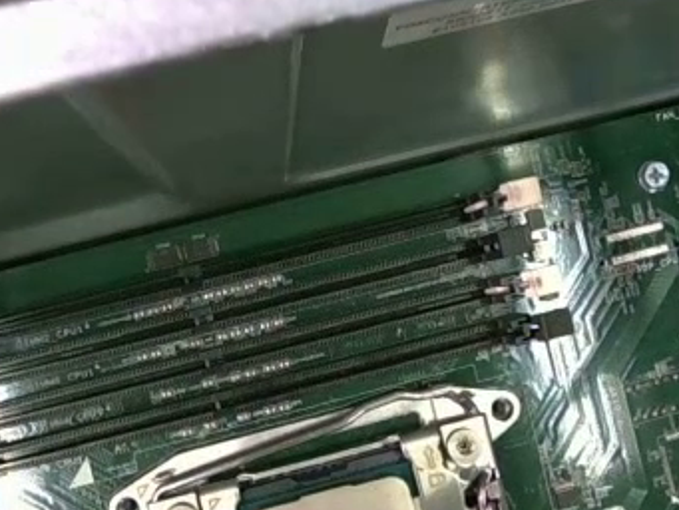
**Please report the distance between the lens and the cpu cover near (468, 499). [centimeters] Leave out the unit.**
18.7

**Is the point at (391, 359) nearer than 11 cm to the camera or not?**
Nope.

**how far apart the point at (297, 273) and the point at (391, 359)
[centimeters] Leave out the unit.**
3.1

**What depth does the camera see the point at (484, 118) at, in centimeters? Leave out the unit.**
16.7

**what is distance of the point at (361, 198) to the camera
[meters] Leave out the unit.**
0.193

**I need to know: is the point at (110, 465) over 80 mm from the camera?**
Yep.

